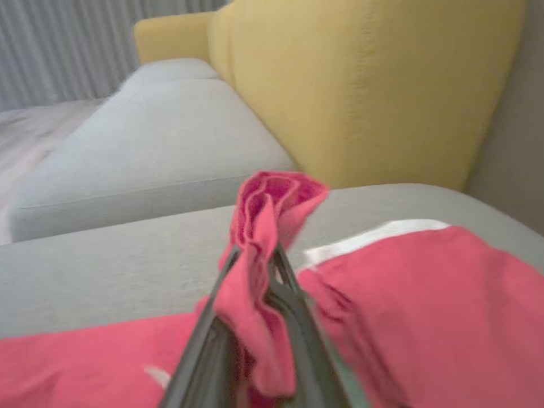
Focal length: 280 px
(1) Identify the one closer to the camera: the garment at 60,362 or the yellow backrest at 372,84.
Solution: The garment is nearer the lens.
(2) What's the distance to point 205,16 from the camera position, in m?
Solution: I'd say 2.325 meters.
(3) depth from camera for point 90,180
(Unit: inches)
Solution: About 19.0 inches from the camera.
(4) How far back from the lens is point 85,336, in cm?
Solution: I'd say 16.8 centimeters.
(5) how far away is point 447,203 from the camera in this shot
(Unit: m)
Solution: It's roughly 0.377 meters from the lens.
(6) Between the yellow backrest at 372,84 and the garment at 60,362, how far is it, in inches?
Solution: Approximately 19.0 inches.
